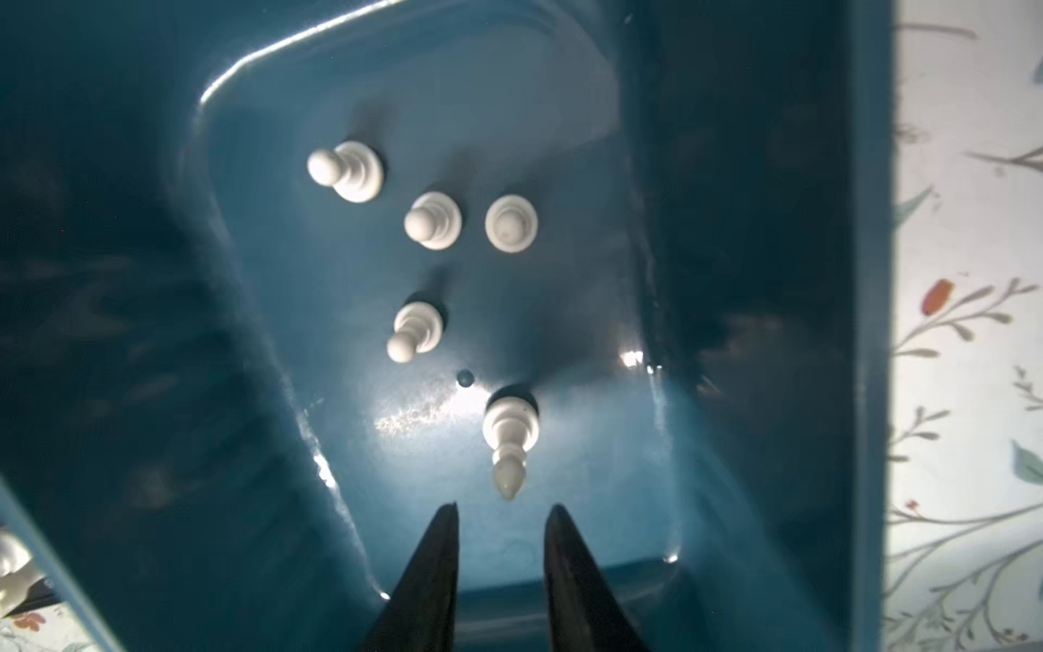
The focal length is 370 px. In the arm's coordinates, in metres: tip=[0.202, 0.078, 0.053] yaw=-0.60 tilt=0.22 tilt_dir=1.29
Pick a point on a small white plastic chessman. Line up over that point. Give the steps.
Small white plastic chessman: at (349, 170)
Where the gripper would land: (501, 497)
Offset right in the picture ≈ -0.043 m
Offset up in the picture ≈ 0.084 m
Picture right, in the arm's axes = (cos(yaw), sin(yaw)) = (cos(-0.60), sin(-0.60)) = (0.825, -0.565)
Picture up, in the arm's axes = (-sin(yaw), cos(yaw)) = (0.565, 0.825)
Move = offset right × picture right + offset up × picture up = -0.043 × (0.825, -0.565) + 0.084 × (0.565, 0.825) = (0.012, 0.094) m
New position = tip + move = (0.202, 0.078) + (0.012, 0.094) = (0.214, 0.172) m
Distance to move = √(0.012² + 0.094²) = 0.095 m
Already lined up (within 0.02 m)? 0.095 ≥ 0.02, so no
